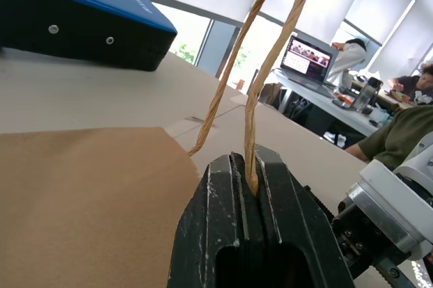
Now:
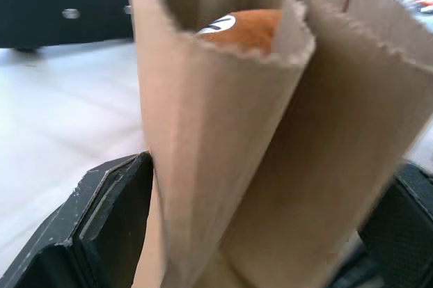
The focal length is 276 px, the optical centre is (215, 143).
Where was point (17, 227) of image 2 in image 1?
out of view
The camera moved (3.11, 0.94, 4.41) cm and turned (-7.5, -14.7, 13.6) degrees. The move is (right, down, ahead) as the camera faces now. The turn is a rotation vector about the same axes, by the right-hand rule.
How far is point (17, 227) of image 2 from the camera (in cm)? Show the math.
In image 1: out of view, so can't triangulate
Estimated depth ~ 17.7 cm
